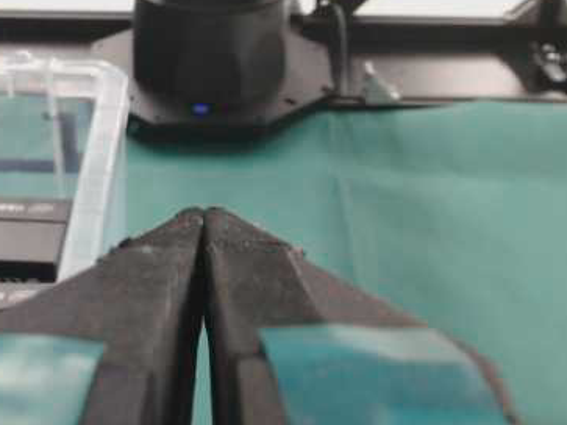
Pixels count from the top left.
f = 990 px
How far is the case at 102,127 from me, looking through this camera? 457 mm.
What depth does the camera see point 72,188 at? 522 mm.
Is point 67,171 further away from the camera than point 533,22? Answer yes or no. No.
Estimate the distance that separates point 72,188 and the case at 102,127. 76 mm.
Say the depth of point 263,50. 748 mm.
